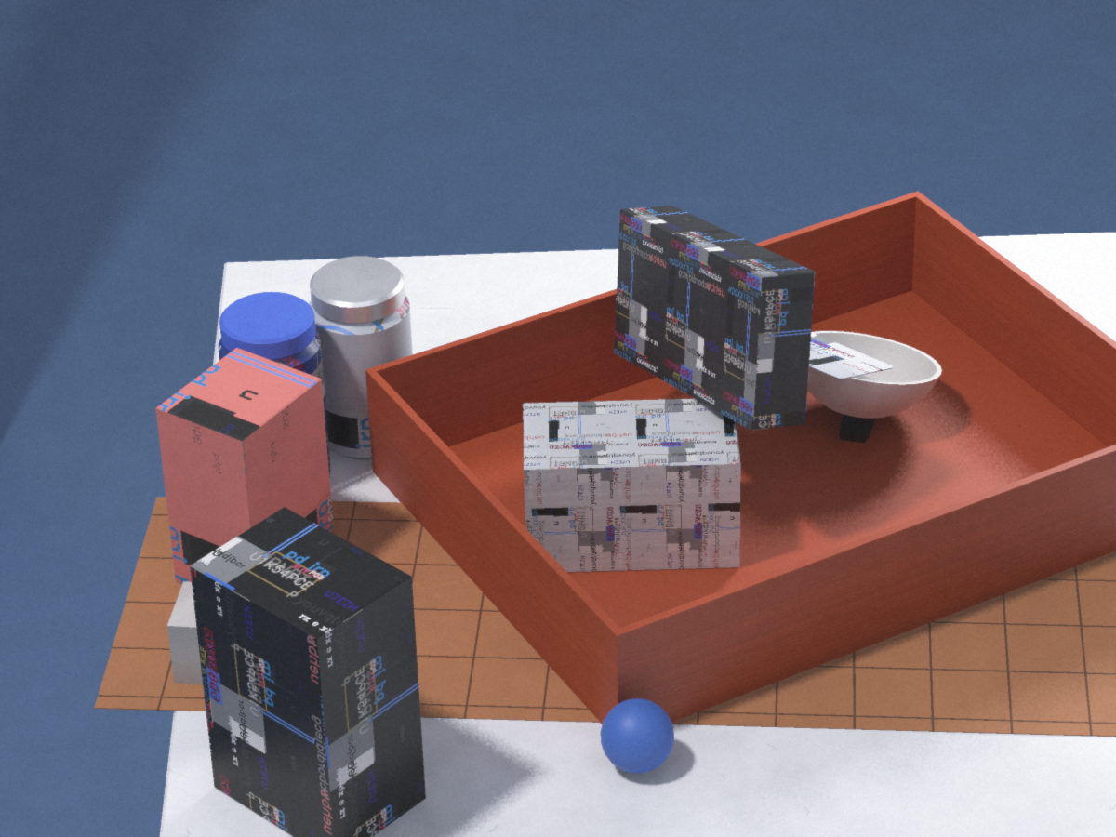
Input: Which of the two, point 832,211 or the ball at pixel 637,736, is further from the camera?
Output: point 832,211
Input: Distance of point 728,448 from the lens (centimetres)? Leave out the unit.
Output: 188
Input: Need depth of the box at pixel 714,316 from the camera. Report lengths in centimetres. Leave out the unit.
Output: 188
